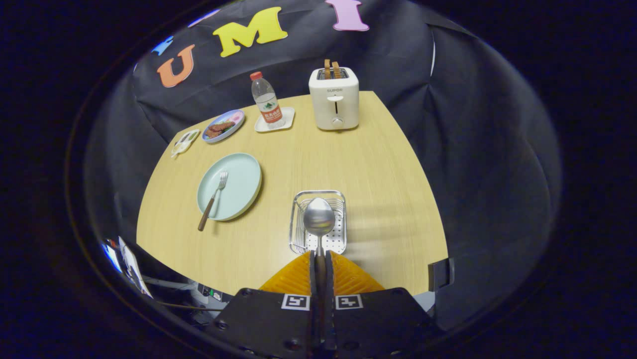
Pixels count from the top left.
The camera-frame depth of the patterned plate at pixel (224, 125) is 50.5 cm.
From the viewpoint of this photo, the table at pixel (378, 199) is 31.8 cm away.
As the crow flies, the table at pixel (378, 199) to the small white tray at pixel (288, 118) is 41.5 cm.
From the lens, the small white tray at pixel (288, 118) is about 50.1 cm away.
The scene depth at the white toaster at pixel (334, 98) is 32.5 cm.
